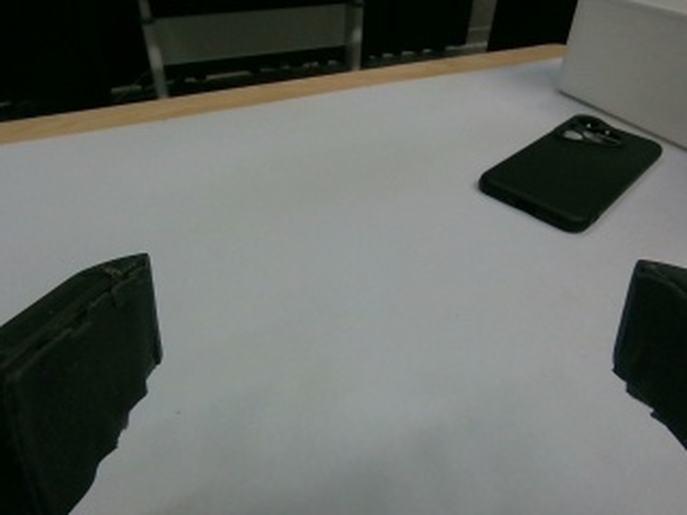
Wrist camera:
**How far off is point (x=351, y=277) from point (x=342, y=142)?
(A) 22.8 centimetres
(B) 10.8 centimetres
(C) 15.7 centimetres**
C

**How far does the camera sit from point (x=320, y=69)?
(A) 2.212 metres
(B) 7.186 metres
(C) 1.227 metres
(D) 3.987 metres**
A

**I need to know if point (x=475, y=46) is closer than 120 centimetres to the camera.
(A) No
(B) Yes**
A

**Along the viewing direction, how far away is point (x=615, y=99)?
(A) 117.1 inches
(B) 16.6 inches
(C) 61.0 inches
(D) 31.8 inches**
B

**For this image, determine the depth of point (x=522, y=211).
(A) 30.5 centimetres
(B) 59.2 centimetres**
A

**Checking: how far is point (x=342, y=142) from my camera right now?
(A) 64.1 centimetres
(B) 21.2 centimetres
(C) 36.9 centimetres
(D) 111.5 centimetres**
C

